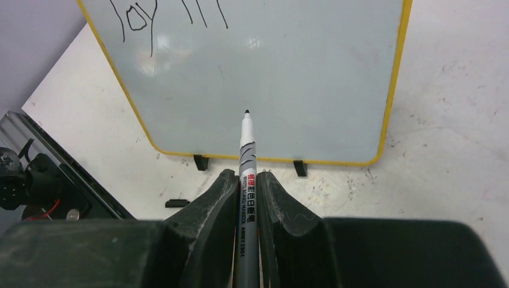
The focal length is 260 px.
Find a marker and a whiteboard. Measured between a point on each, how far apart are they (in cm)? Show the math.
Marker: at (246, 269), depth ≈ 9.5 cm
Whiteboard: at (290, 59), depth ≈ 28.0 cm
Offset in the image plane ≈ 14.3 cm
Depth offset = 28.0 − 9.5 = 18.5 cm
Total distance = √(offset in the image plane² + depth offset²) = √(14.3² + 18.5²) = 23.4 cm
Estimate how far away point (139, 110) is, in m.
0.386
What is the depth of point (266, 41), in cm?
27.4
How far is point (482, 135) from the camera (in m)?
0.338
